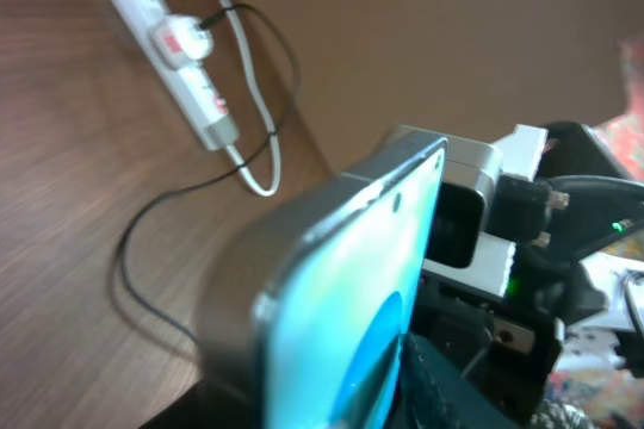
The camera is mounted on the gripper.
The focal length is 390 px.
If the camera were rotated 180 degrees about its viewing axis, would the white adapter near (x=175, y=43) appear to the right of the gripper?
yes
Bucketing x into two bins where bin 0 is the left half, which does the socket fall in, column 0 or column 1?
column 0
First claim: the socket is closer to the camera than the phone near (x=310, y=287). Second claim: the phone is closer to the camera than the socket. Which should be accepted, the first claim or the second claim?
the second claim
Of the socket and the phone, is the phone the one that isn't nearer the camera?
no
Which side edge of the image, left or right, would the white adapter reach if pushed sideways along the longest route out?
right
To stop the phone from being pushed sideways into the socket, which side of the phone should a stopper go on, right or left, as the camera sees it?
left
